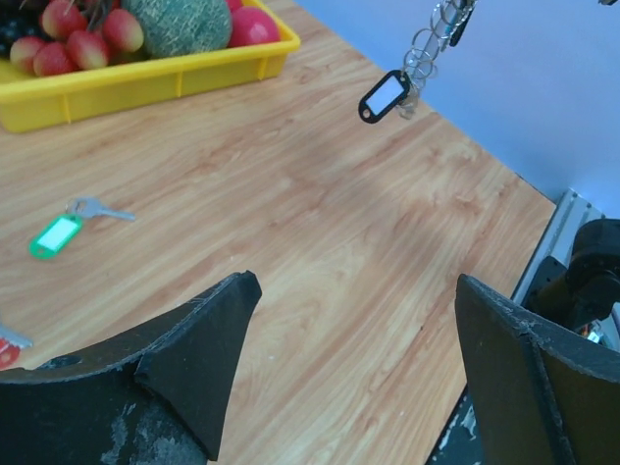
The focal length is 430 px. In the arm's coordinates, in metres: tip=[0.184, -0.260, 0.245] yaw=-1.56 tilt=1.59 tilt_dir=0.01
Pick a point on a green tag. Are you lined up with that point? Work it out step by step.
Green tag: pixel (57, 234)
Going straight down, the gripper lands at: (240, 444)
Gap right in the image ~ -0.182 m
Gap up in the image ~ 0.147 m
Image right, in the arm's axes = (cos(yaw), sin(yaw)) = (cos(-1.56), sin(-1.56)) = (0.011, -1.000)
Image up, in the arm's axes = (-sin(yaw), cos(yaw)) = (1.000, 0.011)
Move = gap right * image right + gap up * image up = -0.182 * (0.011, -1.000) + 0.147 * (1.000, 0.011) = (0.145, 0.184) m
Goal = tip + move = (0.184, -0.260) + (0.145, 0.184) = (0.329, -0.076) m
Length of the move = sqrt(0.145**2 + 0.184**2) = 0.234 m
Lined up (within 0.02 m)? 0.234 >= 0.02, so no
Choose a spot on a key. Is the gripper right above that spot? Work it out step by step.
Key: pixel (85, 207)
Going straight down, the gripper lands at: (240, 444)
Gap right in the image ~ -0.174 m
Gap up in the image ~ 0.184 m
Image right, in the arm's axes = (cos(yaw), sin(yaw)) = (cos(-1.56), sin(-1.56)) = (0.011, -1.000)
Image up, in the arm's axes = (-sin(yaw), cos(yaw)) = (1.000, 0.011)
Move = gap right * image right + gap up * image up = -0.174 * (0.011, -1.000) + 0.184 * (1.000, 0.011) = (0.182, 0.176) m
Goal = tip + move = (0.184, -0.260) + (0.182, 0.176) = (0.366, -0.084) m
Length of the move = sqrt(0.182**2 + 0.176**2) = 0.253 m
Lined up (within 0.02 m)? 0.253 >= 0.02, so no
